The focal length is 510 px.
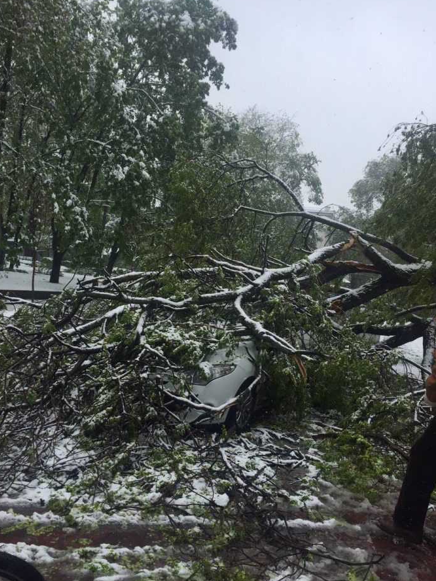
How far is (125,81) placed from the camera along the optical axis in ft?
58.3

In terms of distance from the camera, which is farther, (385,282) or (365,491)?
(385,282)

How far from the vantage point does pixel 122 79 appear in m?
17.0

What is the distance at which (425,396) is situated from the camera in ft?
9.59

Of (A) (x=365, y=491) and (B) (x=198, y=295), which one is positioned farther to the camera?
(B) (x=198, y=295)

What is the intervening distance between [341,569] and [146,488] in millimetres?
1564

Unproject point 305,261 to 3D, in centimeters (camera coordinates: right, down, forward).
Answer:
(107, -36, 624)

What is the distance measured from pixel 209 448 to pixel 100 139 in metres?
13.8

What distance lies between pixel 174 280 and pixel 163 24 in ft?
43.9

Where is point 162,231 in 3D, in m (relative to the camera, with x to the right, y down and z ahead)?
(-0.85, -0.90, 7.73)

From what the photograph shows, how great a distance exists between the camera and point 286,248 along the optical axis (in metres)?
9.06

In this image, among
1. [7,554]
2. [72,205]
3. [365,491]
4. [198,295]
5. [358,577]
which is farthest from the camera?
[72,205]

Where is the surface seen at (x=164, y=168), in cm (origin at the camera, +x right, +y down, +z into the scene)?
(-163, -375, 1562)

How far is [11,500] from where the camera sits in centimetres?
360

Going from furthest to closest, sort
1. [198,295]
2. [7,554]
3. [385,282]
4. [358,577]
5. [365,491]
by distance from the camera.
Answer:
1. [385,282]
2. [198,295]
3. [365,491]
4. [358,577]
5. [7,554]

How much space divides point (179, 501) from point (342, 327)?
3206 millimetres

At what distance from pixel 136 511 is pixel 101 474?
1.51ft

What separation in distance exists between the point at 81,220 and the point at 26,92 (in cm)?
376

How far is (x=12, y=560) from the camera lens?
1930 mm

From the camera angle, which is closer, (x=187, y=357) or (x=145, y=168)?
(x=187, y=357)

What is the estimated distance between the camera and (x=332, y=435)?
5266mm

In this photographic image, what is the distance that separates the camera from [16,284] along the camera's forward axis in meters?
20.3

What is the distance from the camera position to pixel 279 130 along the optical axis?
33.1 metres
